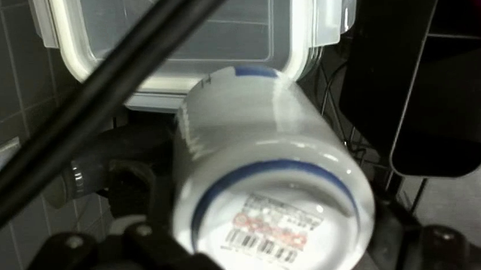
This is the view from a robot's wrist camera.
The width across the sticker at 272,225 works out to 1 inch.
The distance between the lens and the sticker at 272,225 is 6 inches.
